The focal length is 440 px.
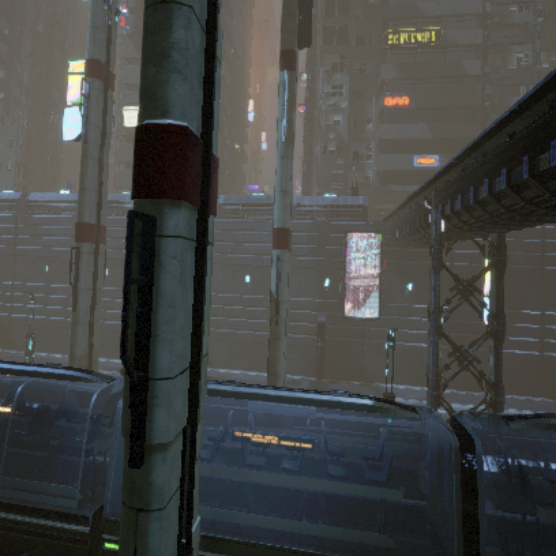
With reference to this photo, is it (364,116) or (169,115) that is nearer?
(169,115)

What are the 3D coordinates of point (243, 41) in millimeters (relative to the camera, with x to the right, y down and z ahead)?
(-4749, -31699, 55864)

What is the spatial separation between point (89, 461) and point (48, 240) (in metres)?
28.4

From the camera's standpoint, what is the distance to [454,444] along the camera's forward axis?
10132 mm

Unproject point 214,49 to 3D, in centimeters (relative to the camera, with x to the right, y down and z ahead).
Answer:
(-107, -381, 693)

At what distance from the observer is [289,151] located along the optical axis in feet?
70.6

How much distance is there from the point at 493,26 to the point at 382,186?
20.5 m

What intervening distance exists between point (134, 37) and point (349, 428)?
159 ft

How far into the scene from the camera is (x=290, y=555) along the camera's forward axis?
10146 millimetres

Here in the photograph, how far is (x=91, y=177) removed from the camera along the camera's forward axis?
74.1 feet

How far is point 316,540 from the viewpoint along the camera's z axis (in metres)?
11.7

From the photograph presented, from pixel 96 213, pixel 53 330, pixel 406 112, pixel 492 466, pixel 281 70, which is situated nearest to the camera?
pixel 492 466

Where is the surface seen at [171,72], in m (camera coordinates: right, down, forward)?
(-1.55, -2.96, 5.96)

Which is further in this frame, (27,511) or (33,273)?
(33,273)

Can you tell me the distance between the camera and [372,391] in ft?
103

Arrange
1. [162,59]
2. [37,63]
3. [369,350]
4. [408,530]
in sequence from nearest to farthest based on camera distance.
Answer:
1. [162,59]
2. [408,530]
3. [369,350]
4. [37,63]

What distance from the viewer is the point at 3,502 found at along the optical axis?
1079 cm

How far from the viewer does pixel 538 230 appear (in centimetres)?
3240

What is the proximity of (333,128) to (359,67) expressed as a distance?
7631 mm

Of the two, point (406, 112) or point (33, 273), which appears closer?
point (33, 273)

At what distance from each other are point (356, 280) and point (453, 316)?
722 cm

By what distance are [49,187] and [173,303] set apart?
2470 inches

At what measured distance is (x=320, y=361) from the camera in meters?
33.4
